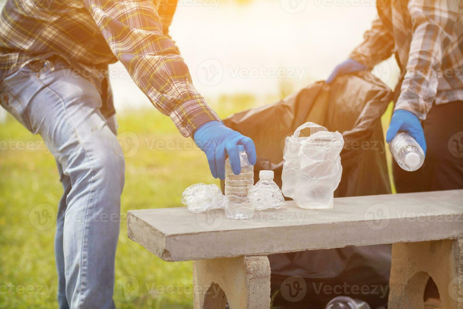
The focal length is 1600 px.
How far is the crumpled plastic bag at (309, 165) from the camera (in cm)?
357.9
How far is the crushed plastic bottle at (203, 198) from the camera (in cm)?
355.2
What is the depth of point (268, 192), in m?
3.566
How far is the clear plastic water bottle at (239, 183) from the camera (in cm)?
350.1
